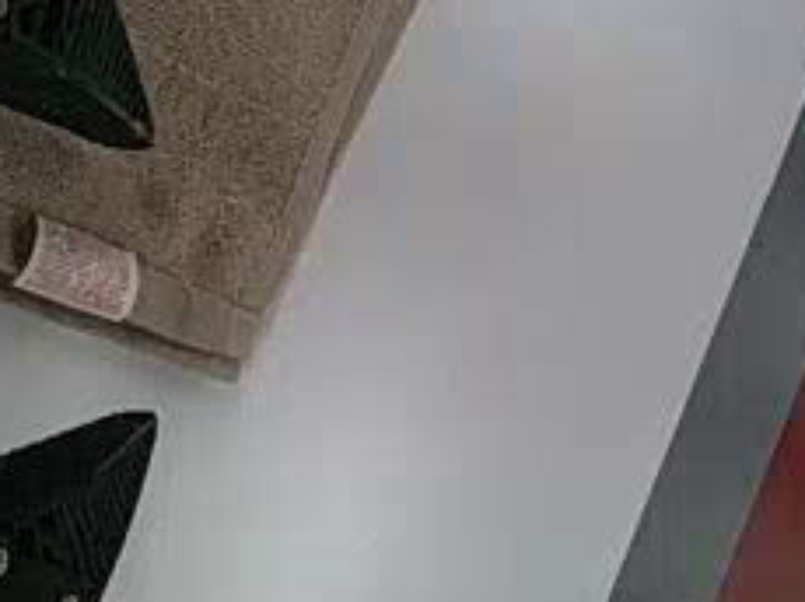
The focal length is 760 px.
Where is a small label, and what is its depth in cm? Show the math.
Position in the image: (82, 271)
Endpoints: (69, 307), (93, 241)
Span in pixels = √((93 - 69)² + (307 - 241)²) = 70 px
Actual span ≈ 1.8 cm
Depth = focal length × actual span / span in pixels = 760 × 1.8 / 70 = 19.5 cm
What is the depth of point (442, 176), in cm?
26.3
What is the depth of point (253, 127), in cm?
21.6
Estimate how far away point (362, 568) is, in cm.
27.2
